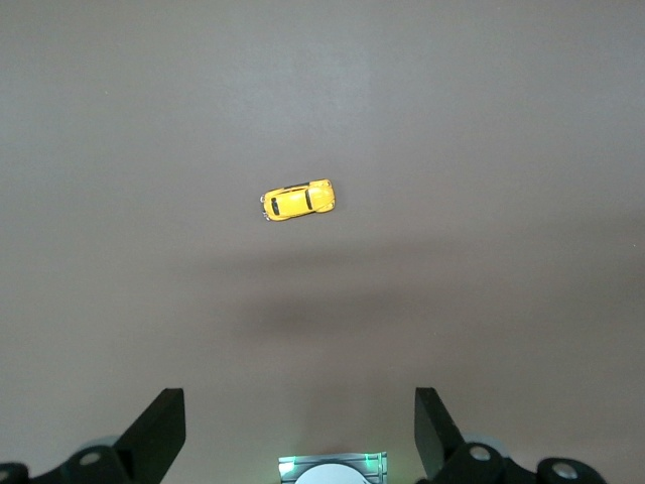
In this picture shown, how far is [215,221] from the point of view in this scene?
60.5 centimetres

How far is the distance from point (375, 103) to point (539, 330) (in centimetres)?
45.9

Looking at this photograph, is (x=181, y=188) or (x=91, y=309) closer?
(x=181, y=188)

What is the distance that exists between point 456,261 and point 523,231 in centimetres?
11.5

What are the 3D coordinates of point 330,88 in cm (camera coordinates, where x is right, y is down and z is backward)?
(0.6, -22.8, -56.2)

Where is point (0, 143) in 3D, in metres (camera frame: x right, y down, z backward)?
(-0.481, -0.152, -0.574)

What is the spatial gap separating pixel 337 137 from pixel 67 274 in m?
0.480

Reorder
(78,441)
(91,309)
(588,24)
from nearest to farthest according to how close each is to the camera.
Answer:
1. (588,24)
2. (91,309)
3. (78,441)

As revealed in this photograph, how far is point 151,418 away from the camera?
0.409ft

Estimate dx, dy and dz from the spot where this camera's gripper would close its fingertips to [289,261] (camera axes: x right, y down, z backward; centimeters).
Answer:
(-4.7, -3.8, -45.6)

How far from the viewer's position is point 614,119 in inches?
22.67

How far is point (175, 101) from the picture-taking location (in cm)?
56.4

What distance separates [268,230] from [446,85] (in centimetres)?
34.0

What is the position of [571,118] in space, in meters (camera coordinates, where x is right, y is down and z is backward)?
(0.366, -0.190, -0.575)

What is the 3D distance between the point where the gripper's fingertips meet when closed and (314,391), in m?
0.541

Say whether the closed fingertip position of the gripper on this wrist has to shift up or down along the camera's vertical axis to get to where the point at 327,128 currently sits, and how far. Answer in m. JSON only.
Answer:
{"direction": "up", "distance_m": 0.236}

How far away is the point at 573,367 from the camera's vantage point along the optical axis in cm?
66.7

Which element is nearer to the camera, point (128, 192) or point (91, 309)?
point (128, 192)

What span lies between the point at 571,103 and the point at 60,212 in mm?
788

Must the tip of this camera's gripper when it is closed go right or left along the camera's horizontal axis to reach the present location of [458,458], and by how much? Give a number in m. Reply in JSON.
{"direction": "right", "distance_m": 0.045}

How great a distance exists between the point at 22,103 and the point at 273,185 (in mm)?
379

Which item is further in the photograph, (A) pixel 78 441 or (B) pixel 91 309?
(A) pixel 78 441

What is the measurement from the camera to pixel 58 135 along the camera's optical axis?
573 mm

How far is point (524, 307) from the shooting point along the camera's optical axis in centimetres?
64.1

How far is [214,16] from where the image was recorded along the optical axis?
539 mm

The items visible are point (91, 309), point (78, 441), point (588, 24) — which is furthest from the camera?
point (78, 441)

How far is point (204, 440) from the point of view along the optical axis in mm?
691
